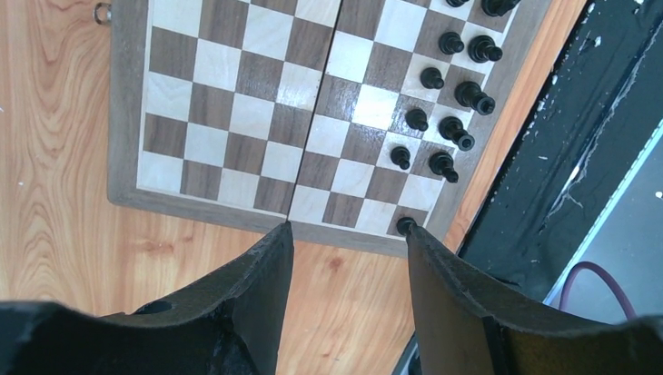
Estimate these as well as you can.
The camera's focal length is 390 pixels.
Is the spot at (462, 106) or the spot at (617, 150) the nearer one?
the spot at (462, 106)

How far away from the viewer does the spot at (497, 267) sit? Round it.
roughly 16 in

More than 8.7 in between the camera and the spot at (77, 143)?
yes

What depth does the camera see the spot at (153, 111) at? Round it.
roughly 12 in

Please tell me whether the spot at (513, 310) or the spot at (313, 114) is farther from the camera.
the spot at (313, 114)

